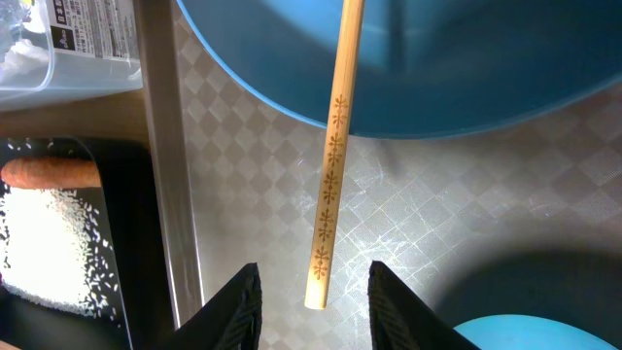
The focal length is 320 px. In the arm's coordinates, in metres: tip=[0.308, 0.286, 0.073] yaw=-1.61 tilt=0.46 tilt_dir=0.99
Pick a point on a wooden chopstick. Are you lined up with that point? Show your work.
Wooden chopstick: at (337, 125)
Where the gripper would land: (322, 270)
Offset right in the picture ≈ 0.001 m
Offset up in the picture ≈ 0.048 m
Picture right, in the arm's axes = (cos(yaw), sin(yaw)) = (cos(-1.61), sin(-1.61)) = (-0.039, -0.999)
Picture up, in the arm's axes = (-sin(yaw), cos(yaw)) = (0.999, -0.039)
Move = offset right * picture right + offset up * picture up = 0.001 * (-0.039, -0.999) + 0.048 * (0.999, -0.039) = (0.048, -0.003) m
Target = tip + move = (0.308, 0.286) + (0.048, -0.003) = (0.356, 0.283) m
Length of the move = sqrt(0.048^2 + (-0.003)^2) = 0.048 m
Lined up (within 0.02 m)? 0.048 >= 0.02, so no
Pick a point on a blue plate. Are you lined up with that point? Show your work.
Blue plate: at (473, 63)
Where the gripper would land: (322, 270)
Offset right in the picture ≈ 0.043 m
Offset up in the picture ≈ 0.072 m
Picture right, in the arm's axes = (cos(yaw), sin(yaw)) = (cos(-1.61), sin(-1.61)) = (-0.039, -0.999)
Picture up, in the arm's axes = (-sin(yaw), cos(yaw)) = (0.999, -0.039)
Move = offset right * picture right + offset up * picture up = 0.043 * (-0.039, -0.999) + 0.072 * (0.999, -0.039) = (0.070, -0.046) m
Target = tip + move = (0.308, 0.286) + (0.070, -0.046) = (0.378, 0.240) m
Length of the move = sqrt(0.070^2 + (-0.046)^2) = 0.084 m
Lined up (within 0.02 m)? 0.084 >= 0.02, so no
